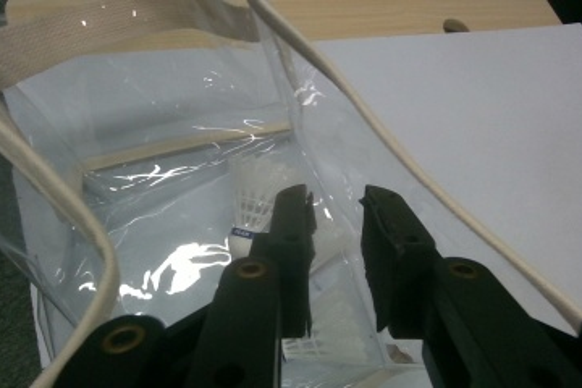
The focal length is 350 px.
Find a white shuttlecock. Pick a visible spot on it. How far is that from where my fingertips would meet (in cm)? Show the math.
Where the fingertips would meet: at (331, 217), depth ≈ 11.4 cm
White shuttlecock: at (335, 343), depth ≈ 29.1 cm
Ahead = object depth - fingertip depth = 29.1 - 11.4 = 17.7 cm
Right of the fingertips ≈ 1.9 cm
Down from the fingertips ≈ 11.7 cm
Distance = sqrt(ahead^2 + right^2 + down^2) = sqrt(17.7^2 + 1.9^2 + 11.7^2) = 21.3 cm
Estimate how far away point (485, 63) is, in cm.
47.7
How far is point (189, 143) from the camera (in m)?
0.313
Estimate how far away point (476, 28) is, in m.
0.533
